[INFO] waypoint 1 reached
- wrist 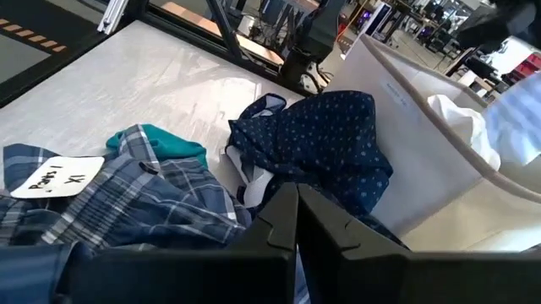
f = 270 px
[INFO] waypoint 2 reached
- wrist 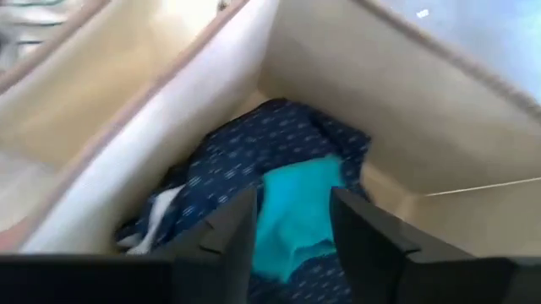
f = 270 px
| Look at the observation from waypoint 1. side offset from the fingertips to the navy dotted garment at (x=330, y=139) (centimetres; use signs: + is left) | -6.2 |
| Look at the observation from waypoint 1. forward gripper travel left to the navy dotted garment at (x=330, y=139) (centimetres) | 22.5 |
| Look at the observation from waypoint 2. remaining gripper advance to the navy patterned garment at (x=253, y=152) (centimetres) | 14.1 |
